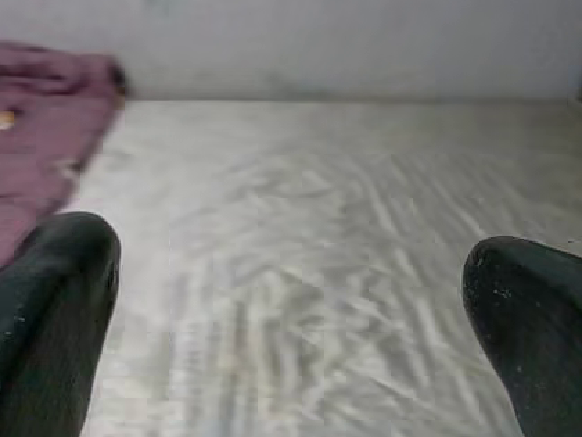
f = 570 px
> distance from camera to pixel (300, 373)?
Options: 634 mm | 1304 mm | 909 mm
634 mm
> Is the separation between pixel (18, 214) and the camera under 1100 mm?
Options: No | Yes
Yes
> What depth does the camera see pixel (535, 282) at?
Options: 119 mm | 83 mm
83 mm
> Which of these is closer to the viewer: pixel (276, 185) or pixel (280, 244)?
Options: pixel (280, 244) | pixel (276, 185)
pixel (280, 244)
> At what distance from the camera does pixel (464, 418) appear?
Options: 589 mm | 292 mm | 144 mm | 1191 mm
589 mm
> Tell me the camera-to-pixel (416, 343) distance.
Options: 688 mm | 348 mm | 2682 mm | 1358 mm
688 mm
